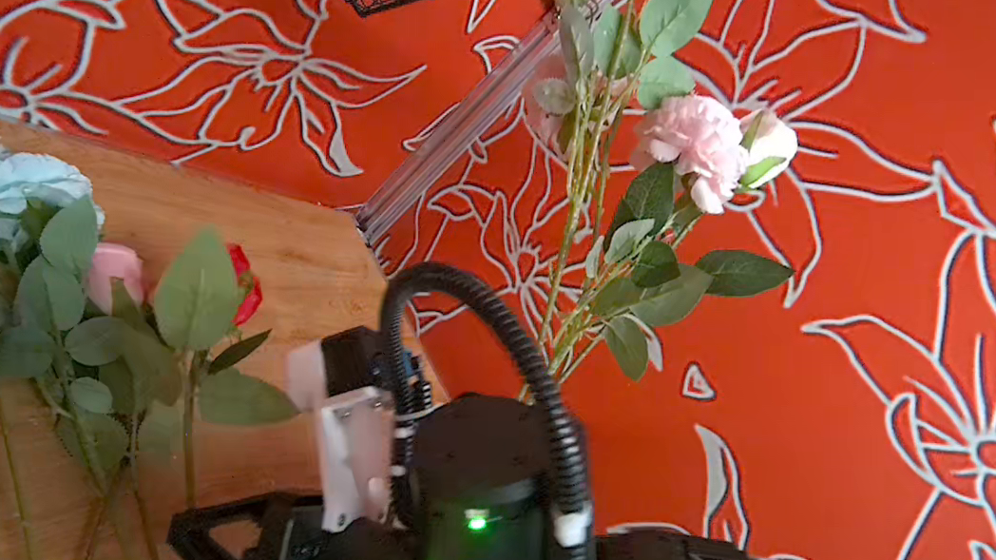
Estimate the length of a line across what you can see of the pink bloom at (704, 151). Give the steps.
True size ≈ 6.8 cm
Edges: (648, 115), (740, 175)
Apparent size = √((740 - 648)² + (175 - 115)²) = 110 px
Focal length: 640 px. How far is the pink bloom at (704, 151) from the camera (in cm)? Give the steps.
Depth = focal length · true size / apparent size = 640 · 6.8 / 110 = 39.6 cm
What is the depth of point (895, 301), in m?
0.65
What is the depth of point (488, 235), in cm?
87.3
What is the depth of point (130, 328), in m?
0.42
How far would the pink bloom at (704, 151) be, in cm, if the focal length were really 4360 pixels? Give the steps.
Depth = focal length · true size / apparent size = 4360 · 6.8 / 110 = 269.5 cm
